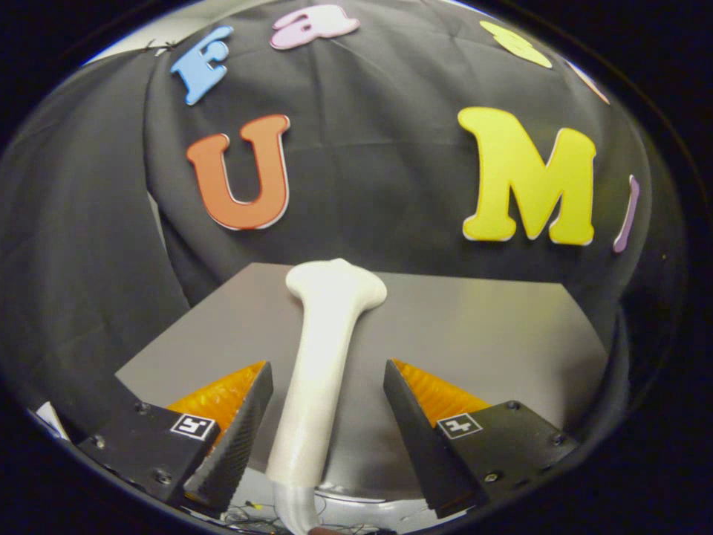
(1) Is the black cloth wall located at (370, 163) less than 60 centimetres from the camera?
Solution: Yes.
(2) What's the distance to the white garment steamer located at (325, 349) from the camera position? A rough figure will do. Reply in plain English.
Solution: About 14 centimetres.
(3) Let me know the depth of the spot at (426, 414). A rough figure will do. Reply in plain English.
Solution: The spot at (426, 414) sits about 8 centimetres away.
(4) How far away from the viewer does the spot at (481, 254) sit? A rough figure will do. Reply in plain English.
Solution: 47 centimetres.
(5) Could you estimate how far the spot at (317, 125) is from the camera? A rough figure will do. Reply in plain English.
Solution: 39 centimetres from the camera.
